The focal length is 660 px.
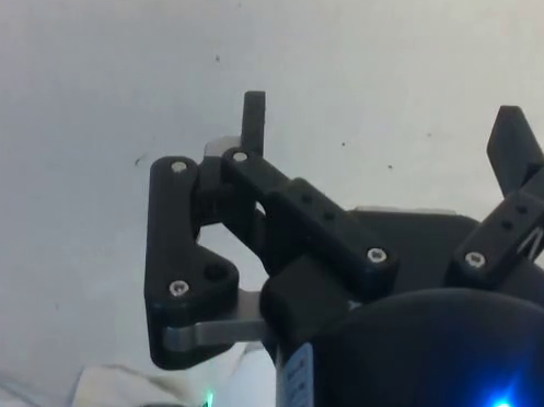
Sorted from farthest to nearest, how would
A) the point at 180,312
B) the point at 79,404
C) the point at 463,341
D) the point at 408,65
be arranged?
the point at 79,404 > the point at 408,65 > the point at 180,312 > the point at 463,341

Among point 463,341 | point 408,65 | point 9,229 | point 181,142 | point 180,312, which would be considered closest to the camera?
point 463,341

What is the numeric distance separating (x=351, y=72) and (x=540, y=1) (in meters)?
0.132

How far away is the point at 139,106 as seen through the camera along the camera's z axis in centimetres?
50.3

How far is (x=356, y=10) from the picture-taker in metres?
0.446

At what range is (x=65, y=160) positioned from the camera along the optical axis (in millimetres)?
541

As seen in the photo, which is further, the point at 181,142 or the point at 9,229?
the point at 9,229

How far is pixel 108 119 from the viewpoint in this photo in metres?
0.513

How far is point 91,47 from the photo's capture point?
46.9 cm

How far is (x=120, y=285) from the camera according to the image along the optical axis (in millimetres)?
651

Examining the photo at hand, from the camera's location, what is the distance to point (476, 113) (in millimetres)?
503

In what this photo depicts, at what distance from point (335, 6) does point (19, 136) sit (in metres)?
0.263

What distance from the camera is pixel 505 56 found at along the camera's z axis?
0.468m

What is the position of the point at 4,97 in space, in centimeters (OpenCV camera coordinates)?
(-19.6, -7.8, 50.0)

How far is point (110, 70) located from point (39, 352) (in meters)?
0.385

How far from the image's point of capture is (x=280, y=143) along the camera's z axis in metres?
0.526

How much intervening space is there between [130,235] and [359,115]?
0.237m

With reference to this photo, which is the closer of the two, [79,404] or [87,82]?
[87,82]

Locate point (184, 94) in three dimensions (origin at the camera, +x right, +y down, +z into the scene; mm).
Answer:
(-65, -81, 495)

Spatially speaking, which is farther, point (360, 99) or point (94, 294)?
point (94, 294)

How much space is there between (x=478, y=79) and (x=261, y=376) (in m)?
0.433

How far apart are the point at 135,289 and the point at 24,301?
0.369 feet

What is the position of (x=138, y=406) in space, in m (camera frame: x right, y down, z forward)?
(-0.161, 0.246, 0.815)
